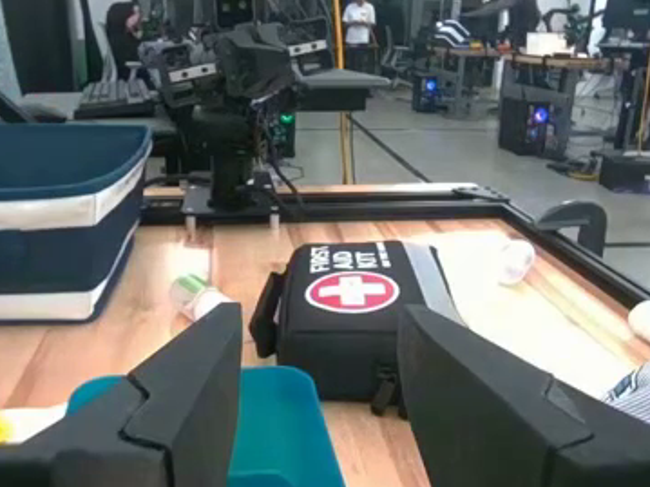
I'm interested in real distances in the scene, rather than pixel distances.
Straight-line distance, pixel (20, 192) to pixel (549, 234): 57.0 cm.
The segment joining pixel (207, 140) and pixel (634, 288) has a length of 48.6 cm.
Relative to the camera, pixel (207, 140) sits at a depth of 71.7 cm.
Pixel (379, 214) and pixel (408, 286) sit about 36.1 cm from each other.
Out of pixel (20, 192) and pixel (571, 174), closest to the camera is pixel (20, 192).
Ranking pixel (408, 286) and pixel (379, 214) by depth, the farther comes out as pixel (379, 214).
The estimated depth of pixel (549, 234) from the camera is 71.3 cm.
